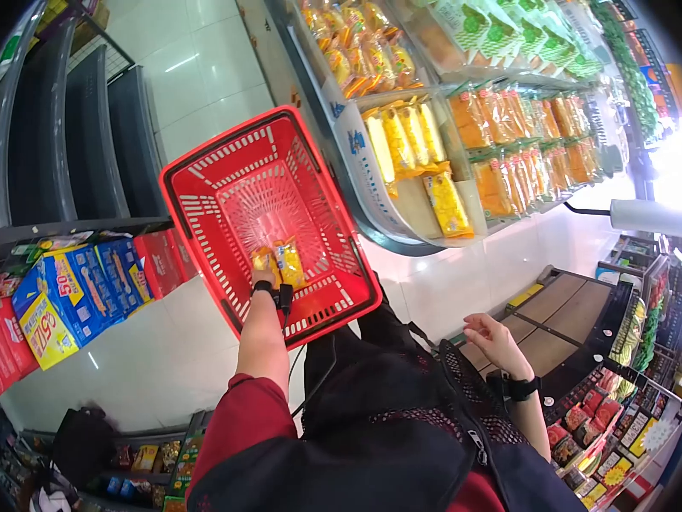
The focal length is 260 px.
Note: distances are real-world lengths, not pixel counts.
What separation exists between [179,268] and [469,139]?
1.094m

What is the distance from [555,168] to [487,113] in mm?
311

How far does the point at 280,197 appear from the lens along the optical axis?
74.2cm

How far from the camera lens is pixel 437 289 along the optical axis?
60.08 inches

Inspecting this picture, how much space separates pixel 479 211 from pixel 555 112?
436 mm

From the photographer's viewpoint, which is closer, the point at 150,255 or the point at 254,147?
the point at 254,147

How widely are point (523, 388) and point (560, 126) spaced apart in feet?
2.173

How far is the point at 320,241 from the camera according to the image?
2.549 ft

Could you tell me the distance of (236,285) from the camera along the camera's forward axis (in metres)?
0.588

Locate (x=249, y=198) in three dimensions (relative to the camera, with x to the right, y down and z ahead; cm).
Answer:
(-26.7, -17.0, 72.8)

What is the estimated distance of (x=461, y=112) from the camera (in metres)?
0.394

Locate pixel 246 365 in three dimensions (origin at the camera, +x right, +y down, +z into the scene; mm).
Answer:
(-123, 142, 307)

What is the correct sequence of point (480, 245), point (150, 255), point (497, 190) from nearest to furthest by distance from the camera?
point (497, 190) < point (150, 255) < point (480, 245)

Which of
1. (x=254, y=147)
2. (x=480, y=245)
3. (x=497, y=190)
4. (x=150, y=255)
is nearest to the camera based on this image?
(x=497, y=190)

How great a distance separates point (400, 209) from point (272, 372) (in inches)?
15.42

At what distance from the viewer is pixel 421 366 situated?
341 millimetres

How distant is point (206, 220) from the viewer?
0.575 m

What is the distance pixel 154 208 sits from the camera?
3.110ft

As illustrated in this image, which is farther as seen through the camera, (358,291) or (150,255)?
(150,255)

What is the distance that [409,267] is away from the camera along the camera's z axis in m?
1.421

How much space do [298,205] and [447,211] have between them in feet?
1.420

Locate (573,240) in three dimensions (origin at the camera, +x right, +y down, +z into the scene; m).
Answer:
(2.426, -0.195, 1.926)
